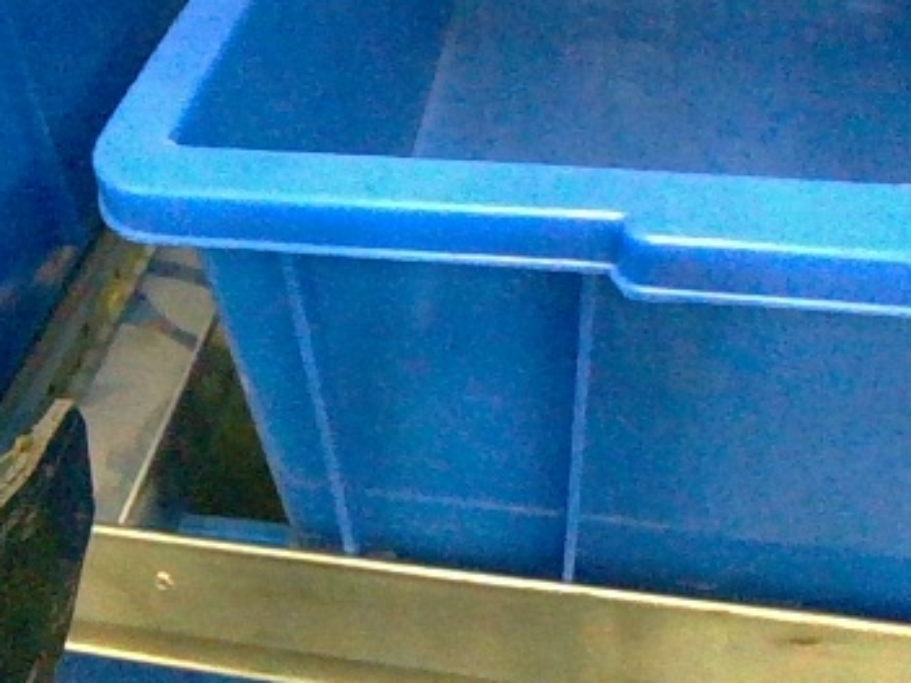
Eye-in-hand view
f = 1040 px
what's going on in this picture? it's a close-up of the corner of a blue plastic bin sitting behind a metal rail, with more blue surfaces around it and a dark piece poking in at the lower left.
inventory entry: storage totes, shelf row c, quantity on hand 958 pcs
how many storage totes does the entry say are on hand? 958 pcs
Find the distance between the box @ (373, 203) and the camera. Use millimeters. Format: JSON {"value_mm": 211}
Give me the side offset to the box @ (373, 203), measured from the fingertips. Use millimeters. Format: JSON Positive means right. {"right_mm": -19}
